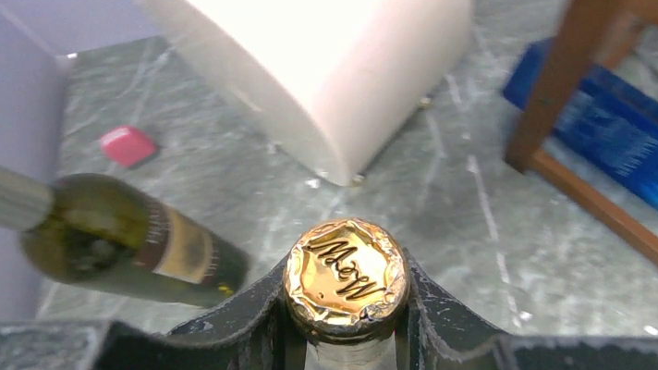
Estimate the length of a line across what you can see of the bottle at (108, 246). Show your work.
Real span ≈ 7.5 cm
Edges: (101, 291), (120, 181)
Apparent span = √((120 − 101)² + (291 − 181)²) = 112 px
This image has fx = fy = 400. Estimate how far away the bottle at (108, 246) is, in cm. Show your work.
Distance from the camera = focal length × real span ÷ apparent span = 400 × 7.5 ÷ 112 = 26.8 cm
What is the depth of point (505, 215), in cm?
41.5
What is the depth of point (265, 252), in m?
0.431
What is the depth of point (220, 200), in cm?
45.9
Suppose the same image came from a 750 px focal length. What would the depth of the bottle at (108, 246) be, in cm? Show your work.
Distance from the camera = focal length × real span ÷ apparent span = 750 × 7.5 ÷ 112 = 50.2 cm
